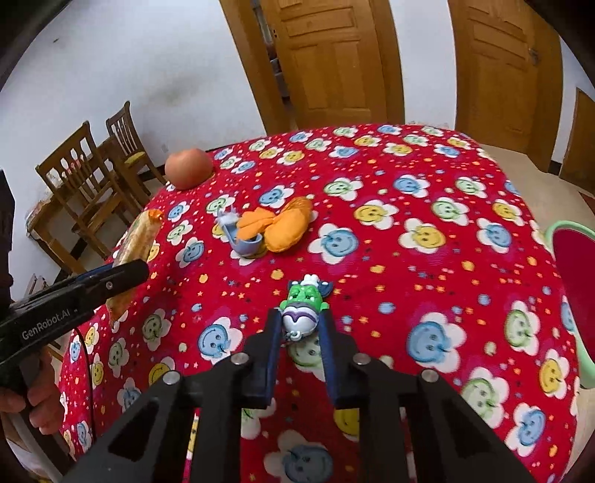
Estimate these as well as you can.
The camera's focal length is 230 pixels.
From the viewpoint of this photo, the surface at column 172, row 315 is 0.171 m away.
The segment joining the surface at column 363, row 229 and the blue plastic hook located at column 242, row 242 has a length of 0.098 m.
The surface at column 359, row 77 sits 1.164 m from the camera.
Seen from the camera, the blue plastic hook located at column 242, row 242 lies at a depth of 0.173 m.
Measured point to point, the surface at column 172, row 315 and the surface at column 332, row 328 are 0.144 m apart.
